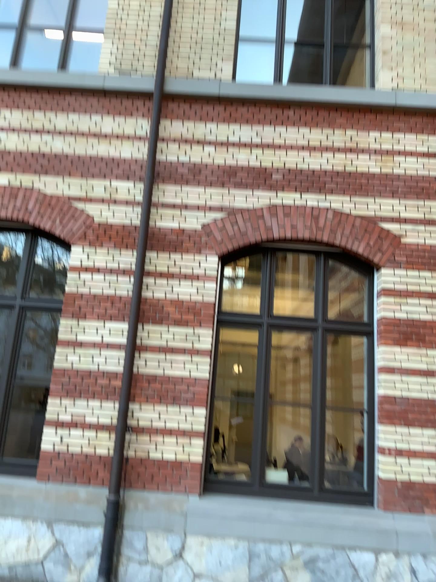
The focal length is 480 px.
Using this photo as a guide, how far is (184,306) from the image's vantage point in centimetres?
490

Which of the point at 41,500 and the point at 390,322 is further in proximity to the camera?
the point at 390,322

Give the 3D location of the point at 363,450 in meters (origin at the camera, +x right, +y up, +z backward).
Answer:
(1.45, -1.64, -4.77)

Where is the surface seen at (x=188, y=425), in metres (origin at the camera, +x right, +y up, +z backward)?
(-0.28, -1.36, -4.66)

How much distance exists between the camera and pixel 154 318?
4883 mm

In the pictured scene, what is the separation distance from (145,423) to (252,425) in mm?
1083

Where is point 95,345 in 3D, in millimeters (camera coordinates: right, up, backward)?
(-1222, -609, -4832)

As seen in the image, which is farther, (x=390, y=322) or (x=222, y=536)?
(x=390, y=322)

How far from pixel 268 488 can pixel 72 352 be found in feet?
7.64

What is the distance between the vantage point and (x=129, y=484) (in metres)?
4.48

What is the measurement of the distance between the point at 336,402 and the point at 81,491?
263 cm

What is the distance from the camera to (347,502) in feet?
14.9

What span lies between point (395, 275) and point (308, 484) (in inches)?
88.9

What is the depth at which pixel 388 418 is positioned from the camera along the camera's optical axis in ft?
15.3

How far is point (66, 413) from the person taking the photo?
15.4 feet

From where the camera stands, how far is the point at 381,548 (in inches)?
169

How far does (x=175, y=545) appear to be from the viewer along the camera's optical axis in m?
4.30

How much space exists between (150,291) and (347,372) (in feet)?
7.24

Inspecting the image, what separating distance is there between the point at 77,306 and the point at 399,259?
3343mm

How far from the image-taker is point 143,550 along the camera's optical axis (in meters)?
4.28
